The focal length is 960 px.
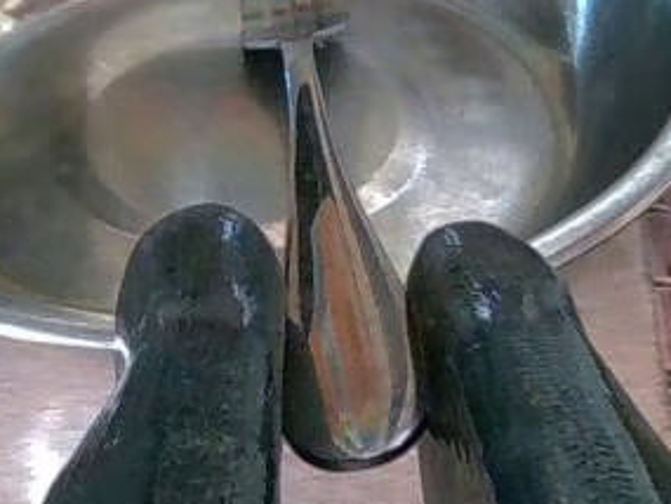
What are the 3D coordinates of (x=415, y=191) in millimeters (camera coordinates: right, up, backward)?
(16, 12, -189)

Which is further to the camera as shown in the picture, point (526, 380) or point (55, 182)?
point (55, 182)

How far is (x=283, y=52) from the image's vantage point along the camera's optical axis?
0.210 metres

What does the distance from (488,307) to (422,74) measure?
0.453ft

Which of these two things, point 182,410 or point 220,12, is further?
point 220,12

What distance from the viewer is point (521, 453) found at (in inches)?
2.63

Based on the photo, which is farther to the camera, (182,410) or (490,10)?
(490,10)

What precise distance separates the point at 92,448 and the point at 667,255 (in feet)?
0.426

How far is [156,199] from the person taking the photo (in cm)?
19.1

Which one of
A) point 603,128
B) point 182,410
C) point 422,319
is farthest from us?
point 603,128

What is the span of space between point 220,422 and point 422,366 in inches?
1.15

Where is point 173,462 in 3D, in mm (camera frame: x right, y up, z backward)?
(-11, -14, -63)

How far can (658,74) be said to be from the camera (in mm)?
175

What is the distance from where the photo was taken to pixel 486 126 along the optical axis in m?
0.201

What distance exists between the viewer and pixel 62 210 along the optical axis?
0.191 metres

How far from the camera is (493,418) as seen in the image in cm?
7.1

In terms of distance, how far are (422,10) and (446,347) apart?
0.157 metres

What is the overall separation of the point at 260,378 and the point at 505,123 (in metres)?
0.139

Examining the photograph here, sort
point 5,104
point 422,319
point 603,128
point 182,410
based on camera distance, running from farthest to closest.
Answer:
point 5,104, point 603,128, point 422,319, point 182,410

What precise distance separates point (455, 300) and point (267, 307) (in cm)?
1.7

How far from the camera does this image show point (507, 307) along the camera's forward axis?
82 millimetres

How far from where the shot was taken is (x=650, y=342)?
157mm

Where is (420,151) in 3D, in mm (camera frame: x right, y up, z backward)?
(18, 21, -197)
